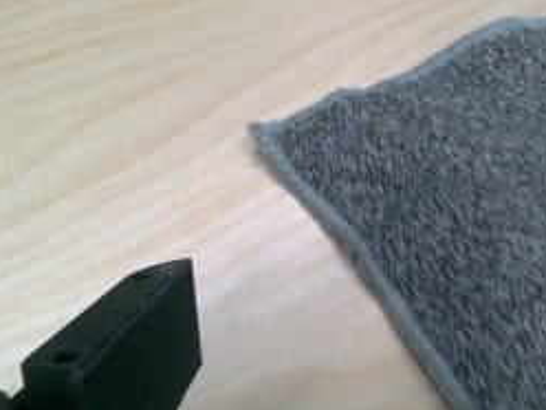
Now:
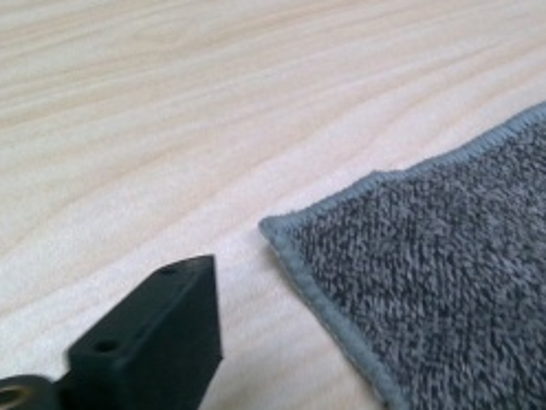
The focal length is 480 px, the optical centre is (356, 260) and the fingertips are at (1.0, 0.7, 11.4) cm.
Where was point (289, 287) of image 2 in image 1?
[275, 177]
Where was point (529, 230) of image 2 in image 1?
[467, 127]
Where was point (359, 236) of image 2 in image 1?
[330, 137]
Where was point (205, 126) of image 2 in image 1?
[199, 60]
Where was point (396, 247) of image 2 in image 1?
[359, 140]
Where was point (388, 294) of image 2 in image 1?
[355, 179]
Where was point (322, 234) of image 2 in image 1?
[299, 136]
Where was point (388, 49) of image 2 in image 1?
out of view
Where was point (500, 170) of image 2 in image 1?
[445, 86]
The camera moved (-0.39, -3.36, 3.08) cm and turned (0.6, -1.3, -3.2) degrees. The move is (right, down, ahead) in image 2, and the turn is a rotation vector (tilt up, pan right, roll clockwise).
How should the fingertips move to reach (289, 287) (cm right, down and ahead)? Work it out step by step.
Same point in image 1: (275, 177)
Lens distortion: small
Without the rotation = (275, 177) rotated by (-0.6, 1.3, 3.2) degrees = (291, 178)
Parallax in y = 178 - 287 = -109 px
Pixels from centre = 178 - 260 = -82 px
Depth = (focal length × move down - pixels from centre × move ahead) / parallax = (480 × (-3.36) - (-82) × 3.08) / (-109) = (-1612.8 - (-252.56)) / (-109) = -1360.24 / (-109) = 12.5 cm
Right of the camera = (x - centre x) × depth / focal length = (289 - 356) × 12.5 / 480 = -1.7 cm
Down from the camera = (y - centre y) × depth / focal length = (287 - 260) × 12.5 / 480 = 0.7 cm
From the fingertips = (right, down, depth) - fingertips = (-1.7, 0.7, 12.5) - (1.0, 0.7, 11.4) = (-2.7, 0.0, 1.1) cm
Is that point where the fingertips would close? maybe
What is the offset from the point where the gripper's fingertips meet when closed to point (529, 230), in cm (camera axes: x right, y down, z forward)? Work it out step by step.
Same point in image 1: (467, 127)
Lens distortion: small
Without the rotation = (467, 127) rotated by (-0.6, 1.3, 3.2) degrees = (485, 138)
Parallax in y = 138 - 230 = -92 px
Pixels from centre = 138 - 260 = -122 px
Depth = (focal length × move down - pixels from centre × move ahead) / parallax = (480 × (-3.36) - (-122) × 3.08) / (-92) = (-1612.8 - (-375.76)) / (-92) = -1237.04 / (-92) = 13.4 cm
Right of the camera = (x - centre x) × depth / focal length = (529 - 356) × 13.4 / 480 = 4.8 cm
Down from the camera = (y - centre y) × depth / focal length = (230 - 260) × 13.4 / 480 = -0.8 cm
From the fingertips = (right, down, depth) - fingertips = (4.8, -0.8, 13.4) - (1.0, 0.7, 11.4) = (3.8, -1.5, 2.0) cm
Is that point where the fingertips would close? no
